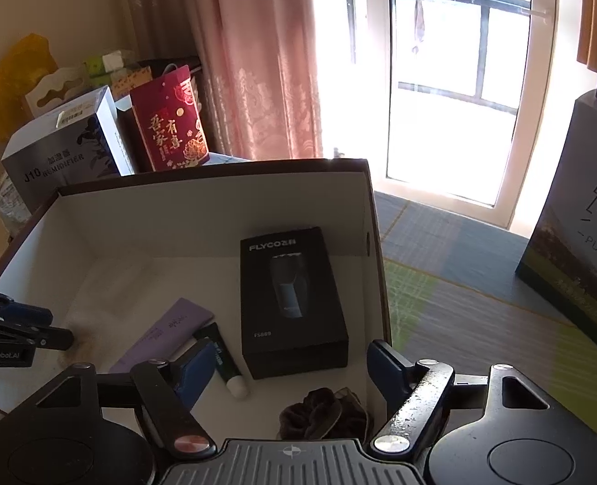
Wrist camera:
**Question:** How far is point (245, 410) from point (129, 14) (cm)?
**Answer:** 203.2 cm

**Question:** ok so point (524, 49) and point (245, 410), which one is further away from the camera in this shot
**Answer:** point (524, 49)

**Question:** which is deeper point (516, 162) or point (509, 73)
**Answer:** point (516, 162)

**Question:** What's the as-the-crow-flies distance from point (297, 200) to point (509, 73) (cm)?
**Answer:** 125.9 cm

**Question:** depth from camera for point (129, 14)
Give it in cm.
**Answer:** 140.7 cm

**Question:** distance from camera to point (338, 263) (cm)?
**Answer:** 34.8 cm

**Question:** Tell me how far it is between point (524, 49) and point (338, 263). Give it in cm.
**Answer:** 125.6 cm

